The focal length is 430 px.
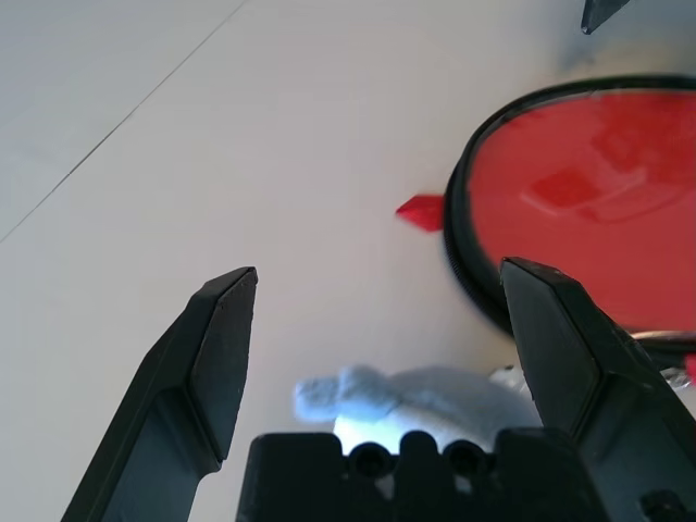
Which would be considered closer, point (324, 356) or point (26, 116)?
point (324, 356)

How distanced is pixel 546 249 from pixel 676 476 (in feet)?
0.570

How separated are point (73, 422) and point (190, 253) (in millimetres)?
119

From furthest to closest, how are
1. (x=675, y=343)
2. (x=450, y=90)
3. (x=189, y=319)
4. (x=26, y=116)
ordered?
(x=26, y=116) → (x=450, y=90) → (x=675, y=343) → (x=189, y=319)

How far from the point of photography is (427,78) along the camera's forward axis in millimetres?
330

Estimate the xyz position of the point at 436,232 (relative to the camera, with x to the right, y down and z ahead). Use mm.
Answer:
(52, -18, 253)

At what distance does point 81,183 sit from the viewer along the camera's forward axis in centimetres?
36.4

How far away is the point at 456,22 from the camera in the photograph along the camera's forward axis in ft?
1.186

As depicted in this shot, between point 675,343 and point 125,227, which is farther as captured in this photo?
point 125,227

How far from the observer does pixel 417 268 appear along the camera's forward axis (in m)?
0.243

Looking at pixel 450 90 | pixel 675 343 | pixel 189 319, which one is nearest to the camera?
pixel 189 319

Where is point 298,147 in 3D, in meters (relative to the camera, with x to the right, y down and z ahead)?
(-0.037, -0.087, 0.322)

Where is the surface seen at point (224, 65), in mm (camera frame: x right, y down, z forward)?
(-119, -191, 413)

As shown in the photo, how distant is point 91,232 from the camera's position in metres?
0.326

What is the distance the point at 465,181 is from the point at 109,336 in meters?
0.240

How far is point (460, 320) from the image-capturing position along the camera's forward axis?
0.726 feet

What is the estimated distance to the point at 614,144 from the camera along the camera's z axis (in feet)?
0.802

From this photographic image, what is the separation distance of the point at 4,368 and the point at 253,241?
179 millimetres

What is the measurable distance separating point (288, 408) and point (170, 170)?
0.226 metres

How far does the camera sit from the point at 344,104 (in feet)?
1.105

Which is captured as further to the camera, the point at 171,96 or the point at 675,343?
the point at 171,96

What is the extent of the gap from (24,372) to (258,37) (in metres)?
0.354

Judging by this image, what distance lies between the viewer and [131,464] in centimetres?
6.4
